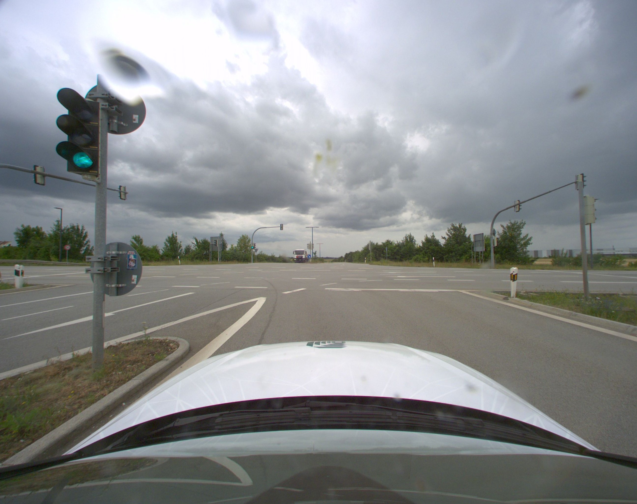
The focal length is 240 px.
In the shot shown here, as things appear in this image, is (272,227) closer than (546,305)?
No

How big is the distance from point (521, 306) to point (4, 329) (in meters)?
12.3

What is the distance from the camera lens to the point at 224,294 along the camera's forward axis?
8602 millimetres

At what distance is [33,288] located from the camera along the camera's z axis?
10.2 metres

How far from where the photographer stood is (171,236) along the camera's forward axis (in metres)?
39.5

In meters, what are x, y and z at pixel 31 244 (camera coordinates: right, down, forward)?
(-42.78, -0.81, 34.98)

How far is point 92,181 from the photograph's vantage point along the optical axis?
3.04 metres

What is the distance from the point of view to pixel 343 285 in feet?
36.3

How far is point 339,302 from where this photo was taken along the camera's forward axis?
730cm

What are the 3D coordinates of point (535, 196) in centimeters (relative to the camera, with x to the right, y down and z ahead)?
(1723, -433, 1930)

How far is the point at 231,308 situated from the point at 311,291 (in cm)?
357

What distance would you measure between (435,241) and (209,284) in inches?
1496

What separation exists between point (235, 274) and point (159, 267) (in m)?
14.1

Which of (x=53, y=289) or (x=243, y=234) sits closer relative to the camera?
(x=53, y=289)

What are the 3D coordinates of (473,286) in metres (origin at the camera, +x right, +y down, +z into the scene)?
(6.74, 1.59, 10.70)

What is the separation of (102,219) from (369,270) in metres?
18.5

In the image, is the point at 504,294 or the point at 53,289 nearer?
the point at 504,294

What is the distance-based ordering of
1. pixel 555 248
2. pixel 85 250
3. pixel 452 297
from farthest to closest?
pixel 85 250 → pixel 555 248 → pixel 452 297

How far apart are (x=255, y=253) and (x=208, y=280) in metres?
33.4

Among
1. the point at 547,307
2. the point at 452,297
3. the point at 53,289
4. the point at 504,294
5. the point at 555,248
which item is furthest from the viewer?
the point at 555,248

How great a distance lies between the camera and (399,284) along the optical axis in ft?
37.4

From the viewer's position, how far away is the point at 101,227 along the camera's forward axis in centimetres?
316

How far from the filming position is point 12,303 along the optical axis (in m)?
7.56
